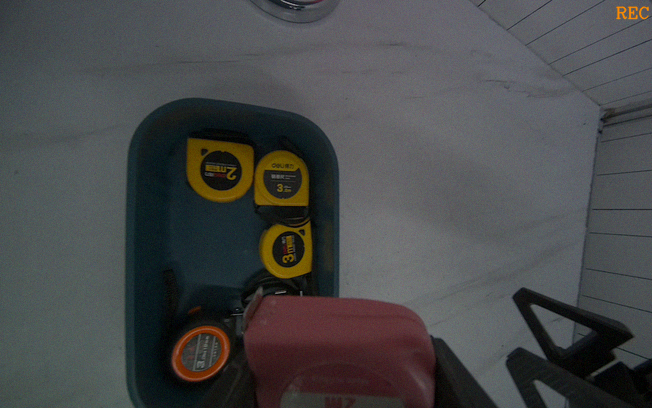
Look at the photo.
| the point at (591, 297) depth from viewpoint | 0.558 m |
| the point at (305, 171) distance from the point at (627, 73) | 0.678 m |
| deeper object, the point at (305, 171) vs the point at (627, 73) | the point at (627, 73) |
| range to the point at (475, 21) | 0.404 m |
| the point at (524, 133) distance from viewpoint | 0.451 m |
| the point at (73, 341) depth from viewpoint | 0.225 m |
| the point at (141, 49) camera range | 0.242 m |
